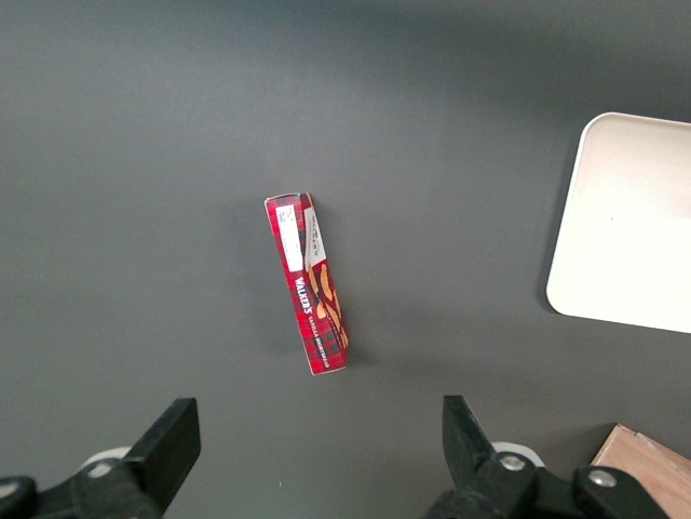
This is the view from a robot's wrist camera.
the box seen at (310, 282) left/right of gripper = Left
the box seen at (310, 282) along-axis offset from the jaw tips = 34 centimeters
